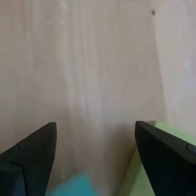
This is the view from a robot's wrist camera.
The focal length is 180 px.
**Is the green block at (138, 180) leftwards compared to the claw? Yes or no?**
No

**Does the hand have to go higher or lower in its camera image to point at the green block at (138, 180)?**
Down

